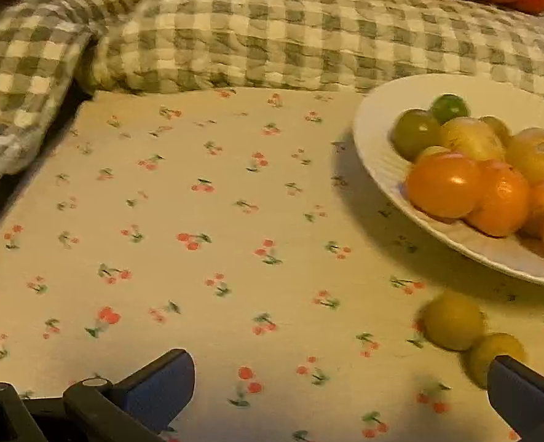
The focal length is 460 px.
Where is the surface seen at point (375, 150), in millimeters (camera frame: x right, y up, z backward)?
(57, 40, -249)

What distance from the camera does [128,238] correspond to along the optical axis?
243 millimetres

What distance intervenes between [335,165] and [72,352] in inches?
7.63

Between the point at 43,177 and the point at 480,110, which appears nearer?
the point at 43,177

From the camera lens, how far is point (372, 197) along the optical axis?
273 millimetres

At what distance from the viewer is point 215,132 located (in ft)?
1.021

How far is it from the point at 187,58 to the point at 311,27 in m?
0.102

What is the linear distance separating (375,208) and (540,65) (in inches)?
9.81

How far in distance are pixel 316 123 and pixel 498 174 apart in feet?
0.476

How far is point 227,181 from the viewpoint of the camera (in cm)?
28.2

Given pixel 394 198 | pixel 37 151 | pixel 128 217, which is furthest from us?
pixel 37 151

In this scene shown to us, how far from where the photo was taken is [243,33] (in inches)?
13.50

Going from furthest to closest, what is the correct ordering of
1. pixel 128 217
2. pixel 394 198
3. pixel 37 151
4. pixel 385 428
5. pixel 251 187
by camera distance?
1. pixel 37 151
2. pixel 251 187
3. pixel 128 217
4. pixel 394 198
5. pixel 385 428

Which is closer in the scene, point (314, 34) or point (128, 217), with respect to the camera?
point (128, 217)

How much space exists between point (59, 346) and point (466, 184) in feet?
0.674

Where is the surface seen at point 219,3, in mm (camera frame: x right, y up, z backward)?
(-48, 180, -349)

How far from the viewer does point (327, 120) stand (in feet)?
1.068

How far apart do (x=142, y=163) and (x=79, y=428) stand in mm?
226

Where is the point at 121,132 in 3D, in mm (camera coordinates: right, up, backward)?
(-110, 64, -316)

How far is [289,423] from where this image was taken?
17.0cm

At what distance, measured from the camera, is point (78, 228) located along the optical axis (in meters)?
0.248

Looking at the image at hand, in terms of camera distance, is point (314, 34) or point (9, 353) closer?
point (9, 353)

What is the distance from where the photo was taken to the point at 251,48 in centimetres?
34.6
